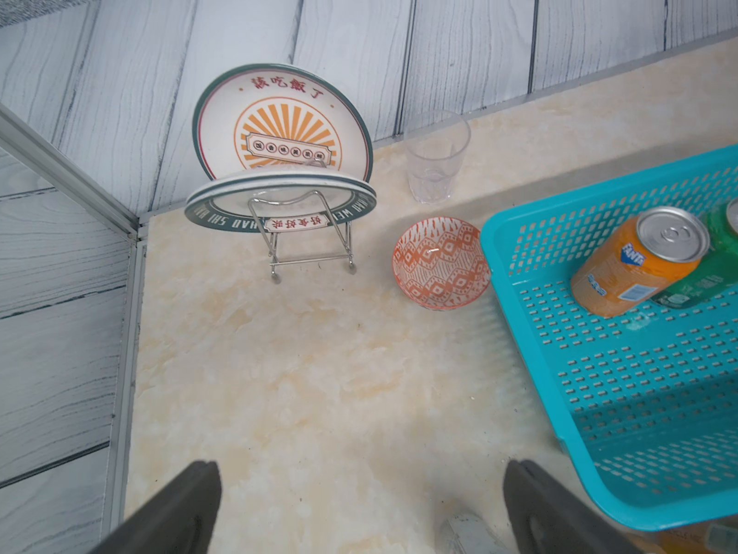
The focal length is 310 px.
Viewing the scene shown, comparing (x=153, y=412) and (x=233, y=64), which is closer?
(x=153, y=412)

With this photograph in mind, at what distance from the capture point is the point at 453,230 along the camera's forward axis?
0.397 metres

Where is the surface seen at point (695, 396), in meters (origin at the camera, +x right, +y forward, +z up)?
(0.334, 0.330, -0.115)

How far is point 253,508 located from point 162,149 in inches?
19.50

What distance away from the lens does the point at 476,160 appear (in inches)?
19.42

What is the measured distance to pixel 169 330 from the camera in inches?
16.72

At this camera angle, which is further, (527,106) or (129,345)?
(527,106)

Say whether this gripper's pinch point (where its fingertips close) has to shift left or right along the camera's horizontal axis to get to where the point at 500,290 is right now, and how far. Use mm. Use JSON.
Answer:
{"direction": "right", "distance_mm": 126}

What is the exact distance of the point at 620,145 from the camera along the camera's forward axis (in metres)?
0.478

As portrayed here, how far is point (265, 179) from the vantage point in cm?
24.6

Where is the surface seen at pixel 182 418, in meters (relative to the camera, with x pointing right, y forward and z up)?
(-0.236, 0.371, -0.169)

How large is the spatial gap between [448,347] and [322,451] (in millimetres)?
185

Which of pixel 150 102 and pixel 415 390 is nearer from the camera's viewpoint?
pixel 415 390

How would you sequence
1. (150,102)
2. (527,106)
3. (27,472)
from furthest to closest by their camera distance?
(527,106)
(150,102)
(27,472)

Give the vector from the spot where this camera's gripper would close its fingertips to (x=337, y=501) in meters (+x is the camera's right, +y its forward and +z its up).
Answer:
(-0.029, 0.227, -0.170)

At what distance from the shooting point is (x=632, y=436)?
0.320m

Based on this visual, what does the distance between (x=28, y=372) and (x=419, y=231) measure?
0.496 meters

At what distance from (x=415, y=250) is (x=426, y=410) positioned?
183 millimetres

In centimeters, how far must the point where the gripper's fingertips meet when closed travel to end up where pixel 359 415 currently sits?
27.9

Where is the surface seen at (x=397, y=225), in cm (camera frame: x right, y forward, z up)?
(4.1, 45.8, 6.9)

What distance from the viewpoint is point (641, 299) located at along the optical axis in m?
0.315

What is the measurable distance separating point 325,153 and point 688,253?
35.5 cm

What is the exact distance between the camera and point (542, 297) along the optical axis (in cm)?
39.2

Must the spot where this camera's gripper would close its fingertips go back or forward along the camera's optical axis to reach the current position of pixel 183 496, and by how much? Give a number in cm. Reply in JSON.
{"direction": "back", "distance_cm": 2.2}

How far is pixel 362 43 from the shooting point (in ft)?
1.417

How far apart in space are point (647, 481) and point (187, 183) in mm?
686

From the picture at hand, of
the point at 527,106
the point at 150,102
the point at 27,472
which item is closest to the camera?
the point at 27,472
